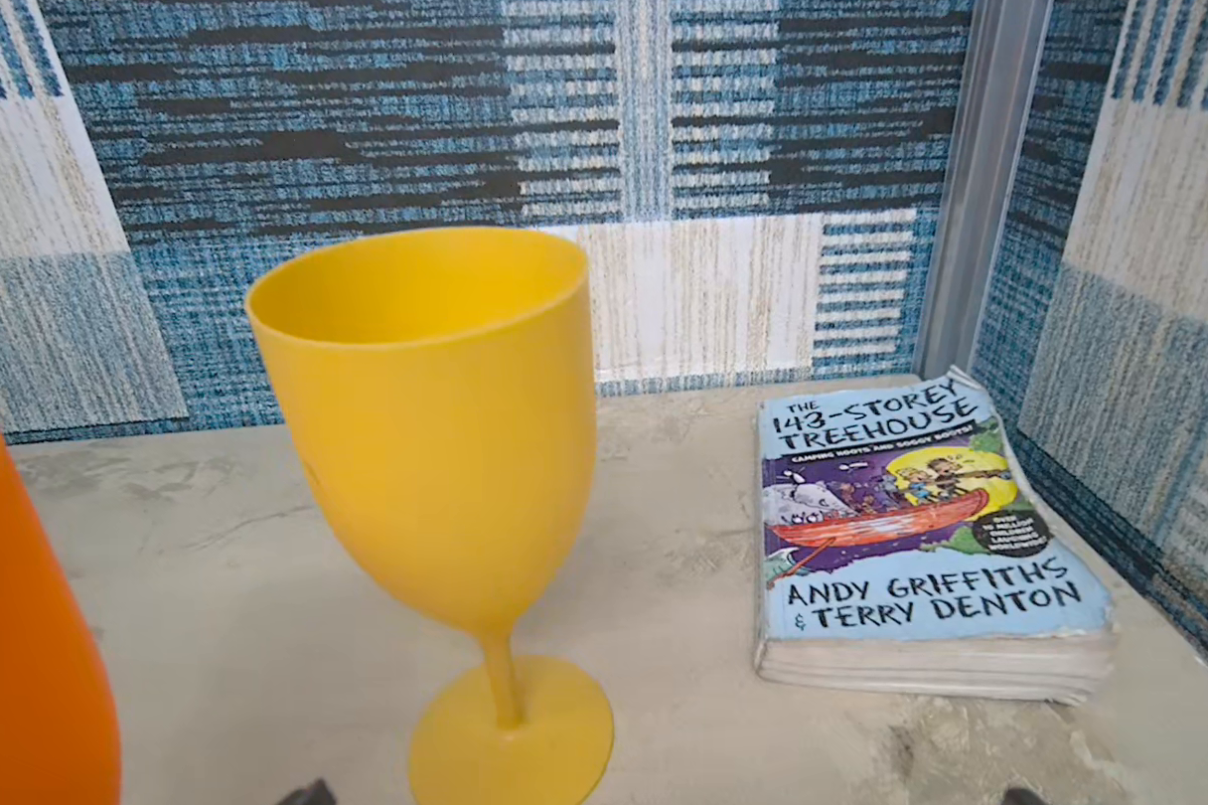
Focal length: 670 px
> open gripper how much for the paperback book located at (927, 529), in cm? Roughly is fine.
12 centimetres
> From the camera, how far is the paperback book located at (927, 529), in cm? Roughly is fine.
30 centimetres
